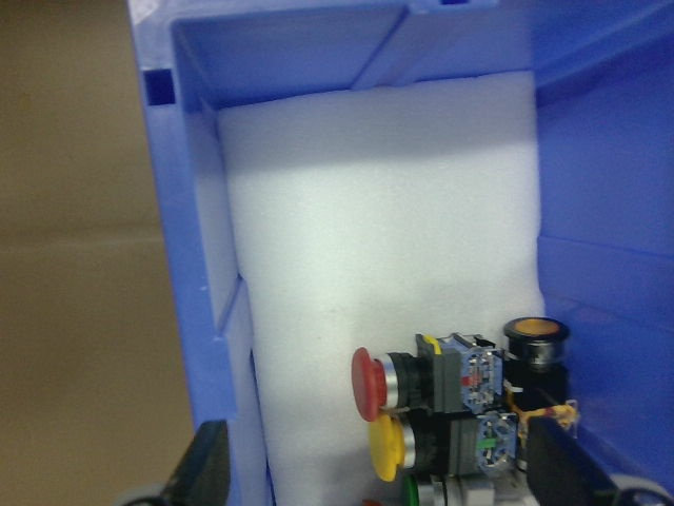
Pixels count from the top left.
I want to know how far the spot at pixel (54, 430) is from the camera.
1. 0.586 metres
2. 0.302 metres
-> 2.
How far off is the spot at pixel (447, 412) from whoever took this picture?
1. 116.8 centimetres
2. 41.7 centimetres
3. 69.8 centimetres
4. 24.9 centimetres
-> 4.
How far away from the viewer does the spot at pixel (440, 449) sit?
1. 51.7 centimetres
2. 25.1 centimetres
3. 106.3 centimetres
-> 2.
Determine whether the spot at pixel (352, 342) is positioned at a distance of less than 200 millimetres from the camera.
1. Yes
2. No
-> 2.
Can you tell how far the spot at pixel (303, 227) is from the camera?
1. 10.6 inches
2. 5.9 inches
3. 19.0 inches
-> 1.
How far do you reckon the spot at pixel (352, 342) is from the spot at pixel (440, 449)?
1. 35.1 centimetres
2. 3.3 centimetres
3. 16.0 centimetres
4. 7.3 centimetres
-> 4.
